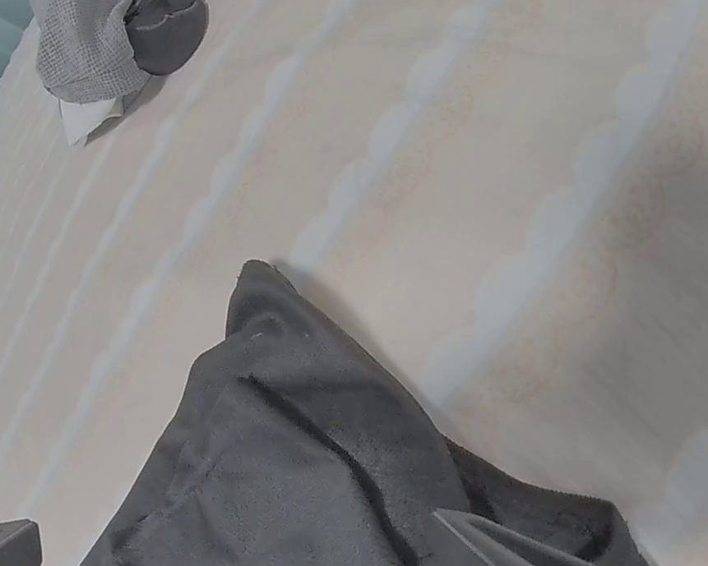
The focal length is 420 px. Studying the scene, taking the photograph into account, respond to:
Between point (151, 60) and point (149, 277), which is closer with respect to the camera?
point (149, 277)

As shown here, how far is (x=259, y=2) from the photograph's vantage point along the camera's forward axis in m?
0.249

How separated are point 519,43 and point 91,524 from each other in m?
0.327

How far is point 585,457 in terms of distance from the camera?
0.380 ft

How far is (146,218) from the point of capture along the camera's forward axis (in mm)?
244

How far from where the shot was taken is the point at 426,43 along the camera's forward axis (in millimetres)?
179

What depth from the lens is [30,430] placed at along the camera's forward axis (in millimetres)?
259

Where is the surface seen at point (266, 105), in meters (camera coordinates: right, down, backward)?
(-0.043, -0.096, -0.217)

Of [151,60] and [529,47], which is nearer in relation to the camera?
[529,47]

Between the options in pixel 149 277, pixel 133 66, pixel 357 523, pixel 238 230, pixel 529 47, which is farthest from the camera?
pixel 133 66

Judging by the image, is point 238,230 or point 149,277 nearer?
point 238,230

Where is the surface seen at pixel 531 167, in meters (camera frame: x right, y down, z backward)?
(0.062, -0.039, -0.146)

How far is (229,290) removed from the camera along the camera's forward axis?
19.6 cm

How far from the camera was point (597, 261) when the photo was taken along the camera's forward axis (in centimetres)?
13.0

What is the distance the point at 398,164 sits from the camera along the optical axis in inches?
6.75

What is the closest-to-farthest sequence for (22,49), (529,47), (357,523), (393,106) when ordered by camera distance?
(357,523)
(529,47)
(393,106)
(22,49)

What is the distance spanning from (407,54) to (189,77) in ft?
0.534

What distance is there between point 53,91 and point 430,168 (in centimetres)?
28.8

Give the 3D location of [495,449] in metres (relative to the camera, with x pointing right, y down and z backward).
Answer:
(0.045, 0.050, -0.128)

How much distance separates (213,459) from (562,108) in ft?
0.609

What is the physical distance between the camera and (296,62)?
0.216 meters

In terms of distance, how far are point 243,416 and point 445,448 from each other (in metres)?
0.076

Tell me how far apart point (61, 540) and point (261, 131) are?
0.955ft
